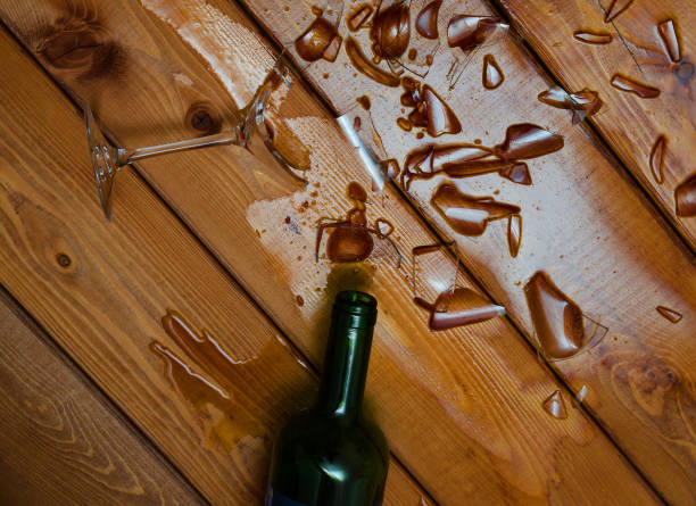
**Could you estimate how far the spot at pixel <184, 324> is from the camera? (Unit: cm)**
Somewhere near 46 centimeters.

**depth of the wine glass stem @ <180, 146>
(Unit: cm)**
44 centimeters or so.

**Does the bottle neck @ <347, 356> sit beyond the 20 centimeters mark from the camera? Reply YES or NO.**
YES

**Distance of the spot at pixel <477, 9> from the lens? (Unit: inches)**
Roughly 17 inches.

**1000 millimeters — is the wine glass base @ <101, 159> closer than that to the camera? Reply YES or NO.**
YES

